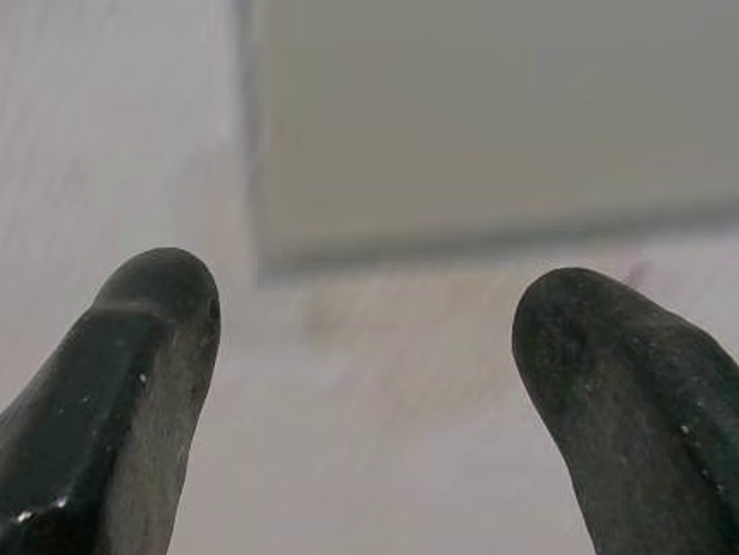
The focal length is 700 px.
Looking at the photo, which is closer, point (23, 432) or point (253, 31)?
point (23, 432)

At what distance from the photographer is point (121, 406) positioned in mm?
64

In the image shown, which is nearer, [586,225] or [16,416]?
[16,416]

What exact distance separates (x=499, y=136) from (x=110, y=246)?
0.09m

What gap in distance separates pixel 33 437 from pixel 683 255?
15.8 centimetres

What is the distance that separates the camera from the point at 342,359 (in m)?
0.18

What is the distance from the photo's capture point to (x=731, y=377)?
0.07 meters

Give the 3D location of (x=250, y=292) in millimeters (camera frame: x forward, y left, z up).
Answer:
(167, 29, -4)

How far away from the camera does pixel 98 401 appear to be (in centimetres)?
6.4

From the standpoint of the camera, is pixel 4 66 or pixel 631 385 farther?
pixel 4 66

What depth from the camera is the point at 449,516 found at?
0.701ft

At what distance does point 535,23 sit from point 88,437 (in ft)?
0.39

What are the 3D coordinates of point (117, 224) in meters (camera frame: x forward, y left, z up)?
(0.153, 0.056, 0.012)

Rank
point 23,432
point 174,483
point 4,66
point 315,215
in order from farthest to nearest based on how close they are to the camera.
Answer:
point 315,215
point 4,66
point 174,483
point 23,432

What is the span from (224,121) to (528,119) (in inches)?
2.58

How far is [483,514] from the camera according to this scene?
0.704ft

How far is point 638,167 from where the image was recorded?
162 mm

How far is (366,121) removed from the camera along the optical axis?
14.9cm

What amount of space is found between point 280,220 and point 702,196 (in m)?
0.10

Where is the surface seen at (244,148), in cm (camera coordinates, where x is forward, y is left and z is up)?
(14.9, 2.7, 2.8)

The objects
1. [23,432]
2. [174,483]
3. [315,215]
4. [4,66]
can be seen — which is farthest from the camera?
[315,215]

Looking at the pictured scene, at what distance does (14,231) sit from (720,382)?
0.14 metres

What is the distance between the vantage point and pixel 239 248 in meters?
0.16
